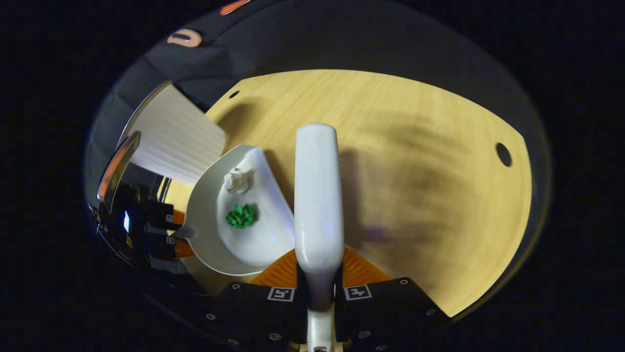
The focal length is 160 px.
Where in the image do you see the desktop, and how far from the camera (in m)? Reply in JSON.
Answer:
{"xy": [429, 185], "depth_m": 0.181}

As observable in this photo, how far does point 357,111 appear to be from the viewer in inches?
10.22

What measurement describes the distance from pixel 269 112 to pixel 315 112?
0.405 ft

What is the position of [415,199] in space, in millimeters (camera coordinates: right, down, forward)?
(142, 31, 183)

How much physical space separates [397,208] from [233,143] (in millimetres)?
369

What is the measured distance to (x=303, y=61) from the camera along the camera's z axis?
0.323m

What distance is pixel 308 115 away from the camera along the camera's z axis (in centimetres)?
29.2

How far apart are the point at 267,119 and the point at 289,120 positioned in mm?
61

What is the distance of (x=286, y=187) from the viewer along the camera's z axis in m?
0.249

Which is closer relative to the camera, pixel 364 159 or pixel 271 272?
pixel 271 272

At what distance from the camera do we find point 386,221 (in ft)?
0.614

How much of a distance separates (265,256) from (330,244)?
0.560ft

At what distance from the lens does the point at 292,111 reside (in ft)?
1.023

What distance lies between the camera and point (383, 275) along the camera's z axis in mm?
76

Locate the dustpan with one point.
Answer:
(204, 224)

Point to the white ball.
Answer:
(238, 180)

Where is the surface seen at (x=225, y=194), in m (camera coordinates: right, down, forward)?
(-0.175, 0.034, 0.276)

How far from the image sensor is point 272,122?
31.8 centimetres

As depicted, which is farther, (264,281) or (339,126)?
(339,126)

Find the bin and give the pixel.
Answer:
(176, 137)

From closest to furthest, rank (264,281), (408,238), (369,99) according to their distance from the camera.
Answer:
(264,281), (408,238), (369,99)
